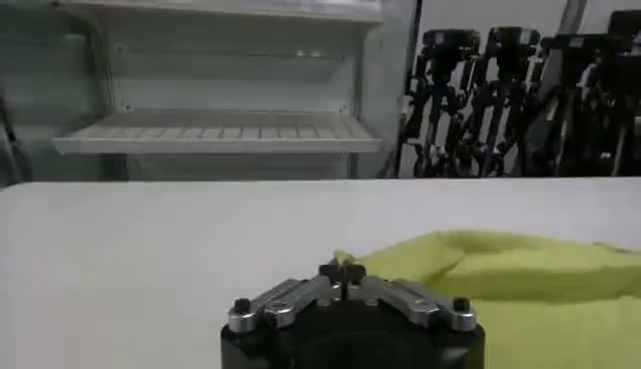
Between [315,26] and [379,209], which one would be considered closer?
[379,209]

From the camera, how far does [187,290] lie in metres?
0.292

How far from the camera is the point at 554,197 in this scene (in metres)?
0.523

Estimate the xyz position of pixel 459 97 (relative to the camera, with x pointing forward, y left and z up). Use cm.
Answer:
(101.7, -42.5, 28.0)

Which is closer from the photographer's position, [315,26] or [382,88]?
[382,88]

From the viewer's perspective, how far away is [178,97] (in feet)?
3.946

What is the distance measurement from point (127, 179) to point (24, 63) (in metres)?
0.531

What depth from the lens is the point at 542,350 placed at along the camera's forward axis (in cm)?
24.1

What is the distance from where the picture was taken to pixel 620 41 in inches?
41.88

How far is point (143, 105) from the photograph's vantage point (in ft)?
3.907

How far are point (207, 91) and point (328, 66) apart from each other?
457 mm

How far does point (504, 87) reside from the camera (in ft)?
3.824

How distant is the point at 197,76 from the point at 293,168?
0.492 m

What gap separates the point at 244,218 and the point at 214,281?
0.119 m

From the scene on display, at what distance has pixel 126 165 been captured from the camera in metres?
1.237

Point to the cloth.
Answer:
(343, 264)

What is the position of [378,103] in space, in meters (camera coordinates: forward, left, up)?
(1.025, -0.176, 0.263)

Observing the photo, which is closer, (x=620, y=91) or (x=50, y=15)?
(x=50, y=15)
